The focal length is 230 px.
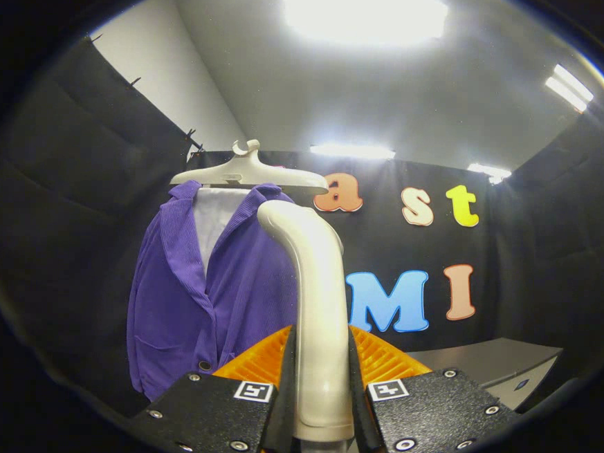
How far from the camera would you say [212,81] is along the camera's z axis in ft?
5.762

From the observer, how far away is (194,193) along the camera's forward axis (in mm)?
438

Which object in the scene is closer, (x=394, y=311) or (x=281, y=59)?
(x=394, y=311)

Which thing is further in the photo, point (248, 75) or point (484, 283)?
point (248, 75)

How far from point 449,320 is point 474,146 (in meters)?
2.737

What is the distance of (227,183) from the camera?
472 millimetres

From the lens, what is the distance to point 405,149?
2.640m

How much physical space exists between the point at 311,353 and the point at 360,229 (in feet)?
2.966

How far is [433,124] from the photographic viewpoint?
2.046 metres

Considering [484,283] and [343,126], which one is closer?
[484,283]

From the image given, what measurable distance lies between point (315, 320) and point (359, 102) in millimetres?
2518

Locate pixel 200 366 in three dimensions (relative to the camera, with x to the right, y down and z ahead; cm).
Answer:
(-16.9, 25.4, 26.9)

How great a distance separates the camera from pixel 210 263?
0.362 metres

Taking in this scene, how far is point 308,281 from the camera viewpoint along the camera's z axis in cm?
13.1

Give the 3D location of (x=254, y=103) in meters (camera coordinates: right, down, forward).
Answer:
(-0.565, -1.605, 2.195)

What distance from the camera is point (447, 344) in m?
0.683

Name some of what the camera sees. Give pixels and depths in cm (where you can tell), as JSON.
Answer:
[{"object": "purple jacket", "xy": [195, 302], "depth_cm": 32.2}, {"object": "pale hanger", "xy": [247, 172]}, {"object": "white shirt", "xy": [214, 223], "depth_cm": 42.0}, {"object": "garment steamer", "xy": [316, 302], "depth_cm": 12.1}, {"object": "grey table", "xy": [492, 361]}]

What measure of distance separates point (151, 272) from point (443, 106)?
2700 mm
